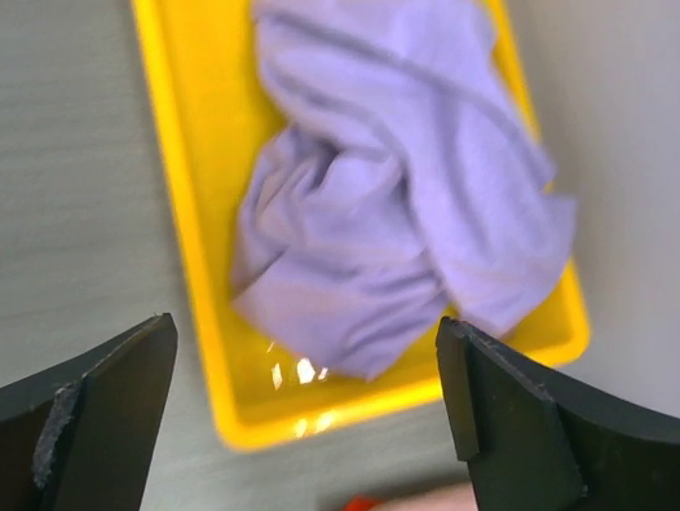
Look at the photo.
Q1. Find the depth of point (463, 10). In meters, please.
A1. 0.313 meters

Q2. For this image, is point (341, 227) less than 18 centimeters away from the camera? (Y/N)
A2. N

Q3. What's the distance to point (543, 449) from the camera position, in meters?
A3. 0.088 meters

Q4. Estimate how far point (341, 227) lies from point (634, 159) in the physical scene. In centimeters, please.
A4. 20.5 centimeters

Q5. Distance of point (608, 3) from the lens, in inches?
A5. 13.9 inches

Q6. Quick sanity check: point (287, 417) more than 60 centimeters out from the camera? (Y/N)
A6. N

